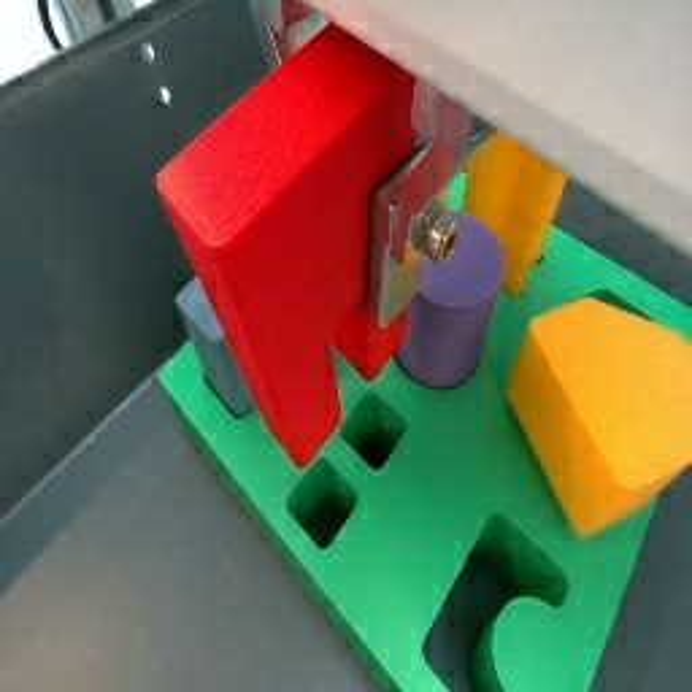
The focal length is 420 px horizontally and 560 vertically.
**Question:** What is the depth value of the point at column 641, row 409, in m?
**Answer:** 0.163 metres

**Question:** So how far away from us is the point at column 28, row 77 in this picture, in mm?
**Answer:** 214 millimetres

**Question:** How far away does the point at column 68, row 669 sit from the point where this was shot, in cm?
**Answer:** 21.9 centimetres

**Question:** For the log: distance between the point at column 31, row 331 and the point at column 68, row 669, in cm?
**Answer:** 14.0 centimetres

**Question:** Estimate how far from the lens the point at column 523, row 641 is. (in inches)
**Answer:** 6.8 inches

